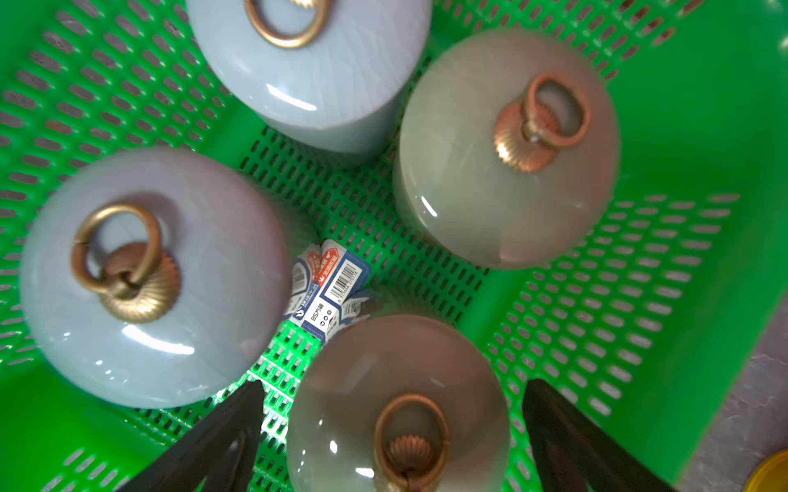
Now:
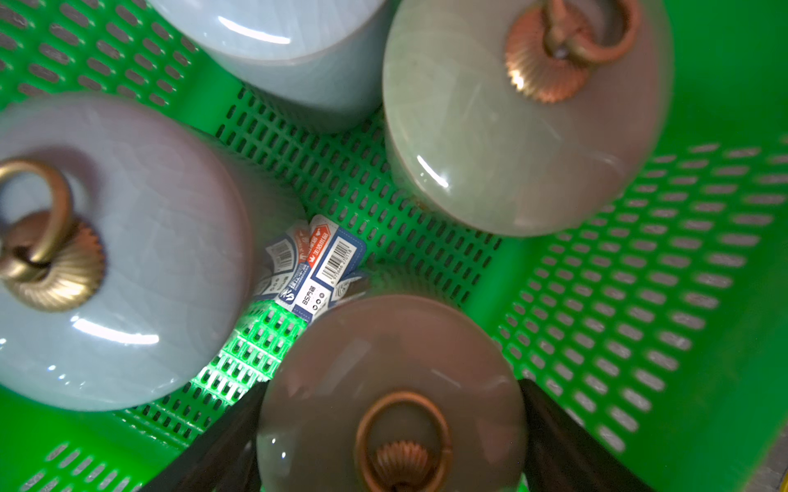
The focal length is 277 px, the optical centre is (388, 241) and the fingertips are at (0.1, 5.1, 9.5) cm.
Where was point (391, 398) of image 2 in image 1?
[402, 399]
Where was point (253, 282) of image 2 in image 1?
[286, 302]
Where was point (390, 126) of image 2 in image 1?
[404, 179]
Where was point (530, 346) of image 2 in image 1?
[514, 362]
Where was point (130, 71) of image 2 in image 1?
[177, 114]
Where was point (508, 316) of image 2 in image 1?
[496, 335]
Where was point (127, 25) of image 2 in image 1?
[179, 78]
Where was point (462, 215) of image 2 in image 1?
[459, 252]
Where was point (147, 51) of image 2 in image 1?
[192, 98]
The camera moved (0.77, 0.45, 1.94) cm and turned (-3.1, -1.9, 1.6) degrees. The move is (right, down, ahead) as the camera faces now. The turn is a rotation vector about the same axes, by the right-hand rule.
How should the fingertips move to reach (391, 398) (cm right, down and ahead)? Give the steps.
In image 1: (402, 399)
Lens distortion: small
Corrected for the turn = (402, 399) rotated by (3.1, 1.9, -1.6) degrees = (415, 380)
Shift in x = 415 - 391 = 24 px
Pixels from centre = 415 - 388 = 27 px
Depth = (focal length * move right - pixels from centre * move ahead) / shift = (277 * 0.77 - 27 * 1.94) / 24 = (213.29 - 52.38) / 24 = 160.91 / 24 = 6.7 cm
Right of the camera ≈ 0.1 cm
Down from the camera ≈ 3.6 cm
Offset = (right, down, depth) - fingertips = (0.1, 3.6, 6.7) - (0.1, 5.1, 9.5) = (0.0, -1.5, -2.8) cm
If I closed now, would that point be between the fingertips? no
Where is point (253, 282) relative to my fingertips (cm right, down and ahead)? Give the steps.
In image 1: (286, 302)
Lens distortion: small
Corrected for the turn = (286, 302) rotated by (3.1, 1.9, -1.6) degrees = (299, 288)
Shift in x = 299 - 253 = 46 px
Pixels from centre = 299 - 388 = -89 px
Depth = (focal length * move right - pixels from centre * move ahead) / shift = (277 * 0.77 - (-89) * 1.94) / 46 = (213.29 - (-172.66)) / 46 = 385.95 / 46 = 8.4 cm
Right of the camera = (x - centre x) * depth / focal length = (253 - 388) * 8.4 / 277 = -4.1 cm
Down from the camera = (y - centre y) * depth / focal length = (282 - 241) * 8.4 / 277 = 1.2 cm
Offset = (right, down, depth) - fingertips = (-4.1, 1.2, 8.4) - (0.1, 5.1, 9.5) = (-4.2, -3.9, -1.1) cm
If I closed now, would that point be between the fingertips? no
